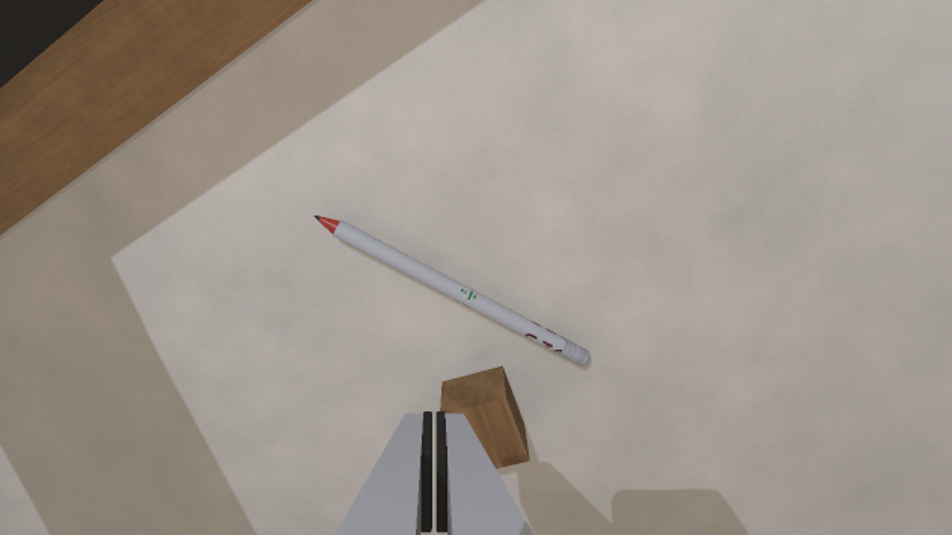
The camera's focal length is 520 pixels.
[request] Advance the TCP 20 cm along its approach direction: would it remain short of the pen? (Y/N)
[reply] N
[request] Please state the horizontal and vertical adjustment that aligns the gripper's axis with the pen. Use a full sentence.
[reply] The end effector points straight at the pen after shifting 0.9 cm right and 2.6 cm up.
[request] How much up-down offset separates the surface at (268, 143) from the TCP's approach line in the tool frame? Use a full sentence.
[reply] Looking through the wrist camera, the vertical separation between the gripper's forward line and the surface at (268, 143) is 8.7 cm up.
